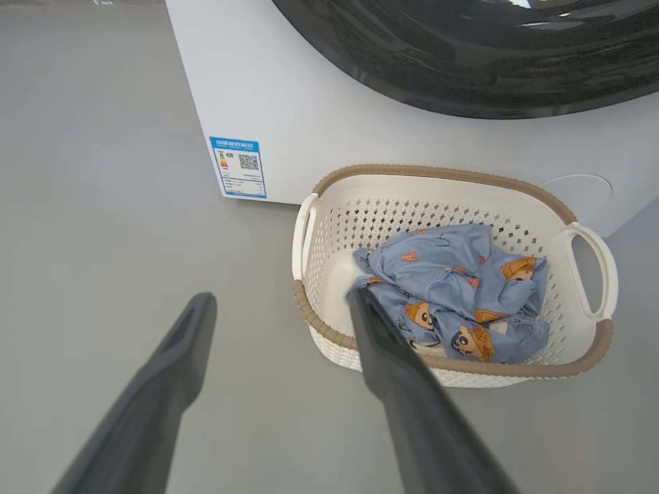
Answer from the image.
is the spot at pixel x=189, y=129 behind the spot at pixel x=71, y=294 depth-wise Yep
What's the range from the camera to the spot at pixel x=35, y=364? 14.4 in
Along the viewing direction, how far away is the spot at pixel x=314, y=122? 14.9 in
